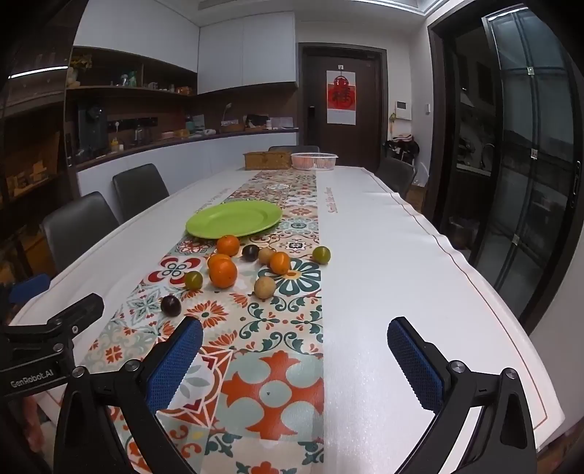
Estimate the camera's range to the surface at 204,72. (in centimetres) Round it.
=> Looking through the camera, the surface at 204,72 is about 160 cm away.
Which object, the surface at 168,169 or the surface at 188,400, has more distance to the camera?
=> Out of the surface at 168,169 and the surface at 188,400, the one further from the camera is the surface at 168,169.
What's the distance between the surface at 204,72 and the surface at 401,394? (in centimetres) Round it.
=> Straight-line distance, the surface at 204,72 to the surface at 401,394: 262 cm.
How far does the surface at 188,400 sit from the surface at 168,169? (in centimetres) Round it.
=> The surface at 168,169 and the surface at 188,400 are 167 cm apart.
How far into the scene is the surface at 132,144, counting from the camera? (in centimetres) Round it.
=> From where the picture was taken, the surface at 132,144 is about 134 cm away.
